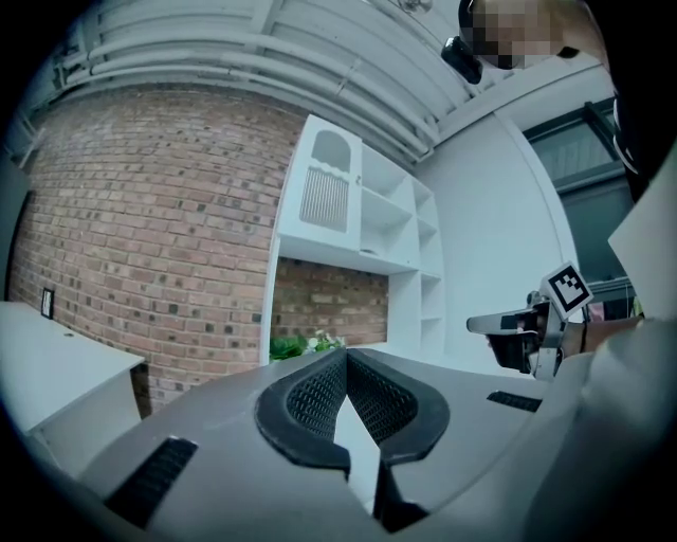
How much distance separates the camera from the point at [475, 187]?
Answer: 39.9 inches.
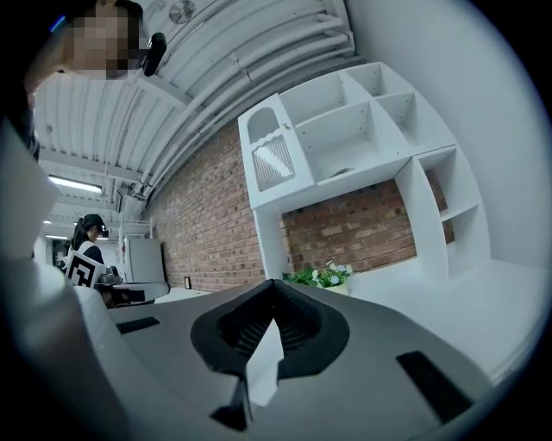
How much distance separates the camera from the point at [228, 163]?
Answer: 46.3 inches.
